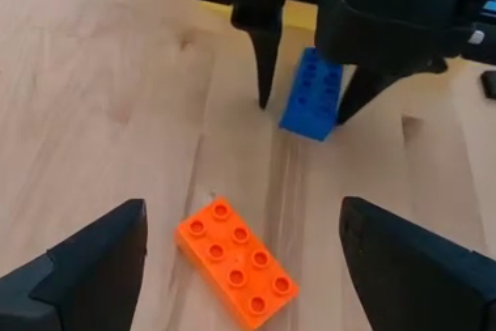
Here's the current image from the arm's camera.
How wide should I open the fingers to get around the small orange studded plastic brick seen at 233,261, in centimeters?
About 3.3 cm.
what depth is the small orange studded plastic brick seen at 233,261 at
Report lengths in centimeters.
About 21.5 cm.
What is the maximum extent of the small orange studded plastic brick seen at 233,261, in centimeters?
About 6.2 cm.
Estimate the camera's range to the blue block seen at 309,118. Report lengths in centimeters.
About 27.3 cm.
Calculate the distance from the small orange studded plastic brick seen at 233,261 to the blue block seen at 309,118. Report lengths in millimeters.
About 110 mm.
